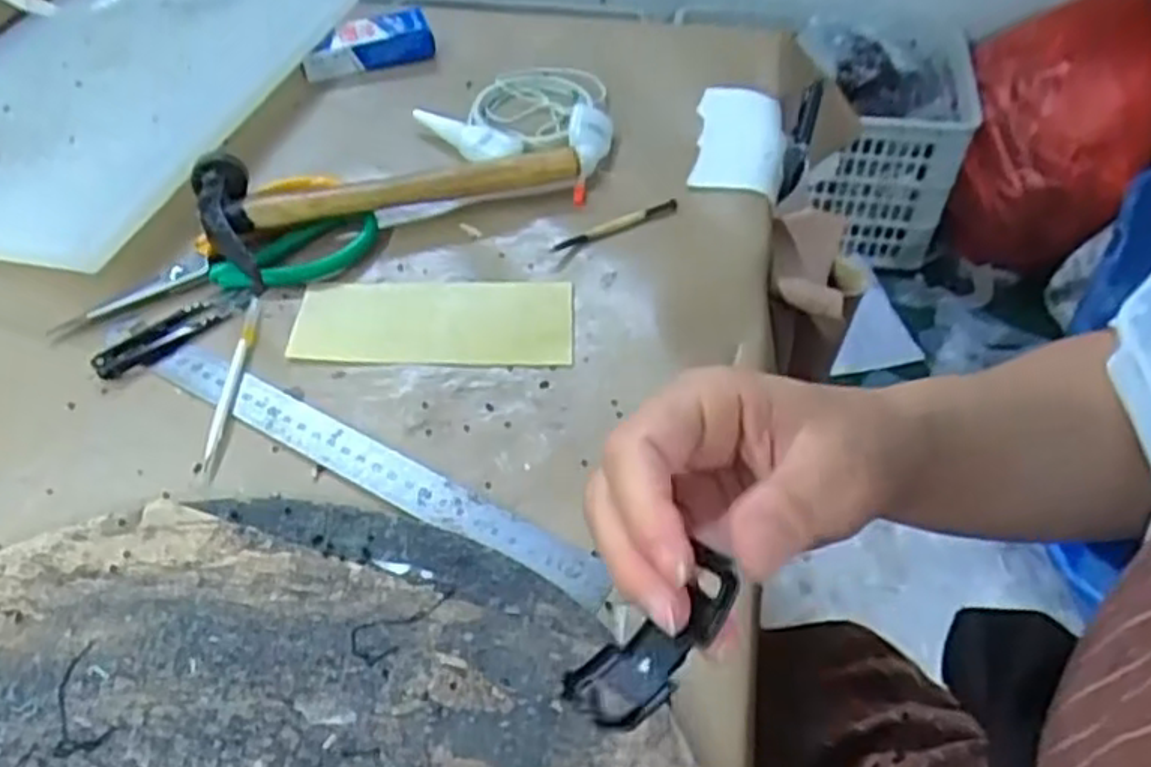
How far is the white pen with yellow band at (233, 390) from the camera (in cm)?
47.9
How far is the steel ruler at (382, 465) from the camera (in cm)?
44.0
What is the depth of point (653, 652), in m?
0.239
